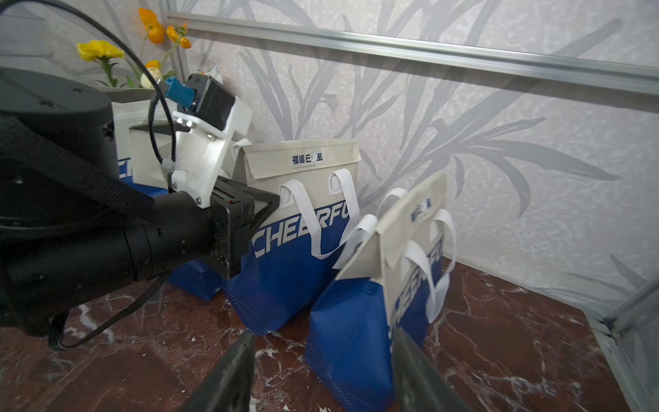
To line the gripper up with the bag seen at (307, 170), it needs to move 2.2 cm to the left.
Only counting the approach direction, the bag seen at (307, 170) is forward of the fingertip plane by 23.5 cm.
